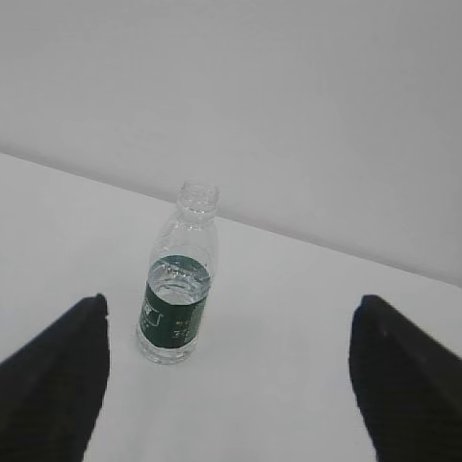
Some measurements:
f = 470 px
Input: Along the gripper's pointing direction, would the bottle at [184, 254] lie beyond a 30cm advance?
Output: No
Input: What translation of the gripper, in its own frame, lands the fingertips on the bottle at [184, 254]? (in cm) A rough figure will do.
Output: Left: 3cm, down: 11cm, forward: 23cm
